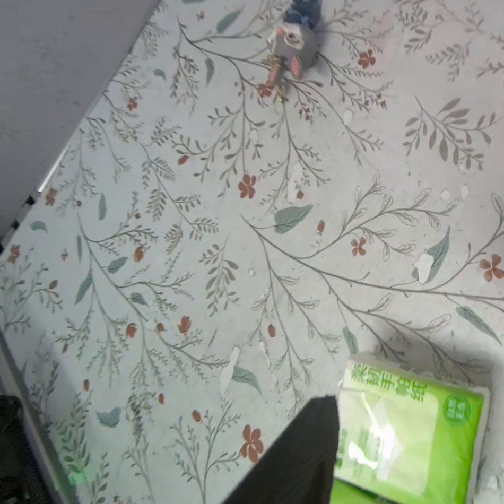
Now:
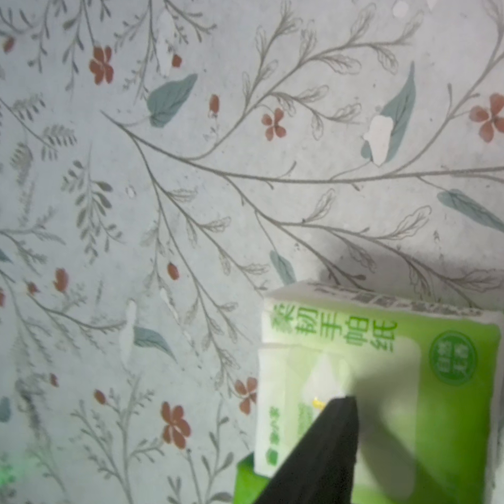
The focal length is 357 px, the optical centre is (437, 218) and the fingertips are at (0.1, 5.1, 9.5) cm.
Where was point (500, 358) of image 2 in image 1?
[483, 417]
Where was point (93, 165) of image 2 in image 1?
[227, 249]
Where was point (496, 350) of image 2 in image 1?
[482, 410]
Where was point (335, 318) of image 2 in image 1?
[391, 377]
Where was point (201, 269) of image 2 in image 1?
[292, 332]
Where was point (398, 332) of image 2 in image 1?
[426, 391]
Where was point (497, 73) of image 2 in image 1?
[497, 243]
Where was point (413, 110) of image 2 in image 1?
[446, 254]
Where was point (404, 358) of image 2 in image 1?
[428, 407]
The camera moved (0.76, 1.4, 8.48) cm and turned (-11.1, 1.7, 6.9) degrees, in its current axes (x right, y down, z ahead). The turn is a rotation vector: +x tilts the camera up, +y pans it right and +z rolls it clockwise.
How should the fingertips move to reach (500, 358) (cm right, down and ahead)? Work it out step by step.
Same point in image 1: (483, 417)
Lens distortion: small, but non-square pixels can throw off triangulation
Depth ≈ 9.5 cm
Right of the camera ≈ 1.7 cm
Down from the camera ≈ 3.5 cm
From the fingertips = (right, down, depth) - fingertips = (1.7, 3.5, 9.5) - (0.1, 5.1, 9.5) = (1.6, -1.6, 0.0) cm
Would the fingertips close on that exact spot? maybe
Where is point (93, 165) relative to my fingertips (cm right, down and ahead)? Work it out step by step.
Same point in image 1: (227, 249)
Lens distortion: small
Corrected for the turn = (227, 249) rotated by (11.1, -1.7, -6.9) degrees = (215, 206)
Disparity in x = 215 - 93 = 122 px
Pixels from centre = 215 - 437 = -222 px
Depth = (focal length · move right - pixels from centre · move ahead) / disparity = (357 · 0.76 - (-222) · 8.48) / 122 = (271.32 - (-1882.56)) / 122 = 2153.88 / 122 = 17.7 cm
Right of the camera ≈ -17.1 cm
Down from the camera ≈ -2.4 cm
From the fingertips = (right, down, depth) - fingertips = (-17.1, -2.4, 17.7) - (0.1, 5.1, 9.5) = (-17.2, -7.5, 8.2) cm
Would the fingertips close on that exact spot? no
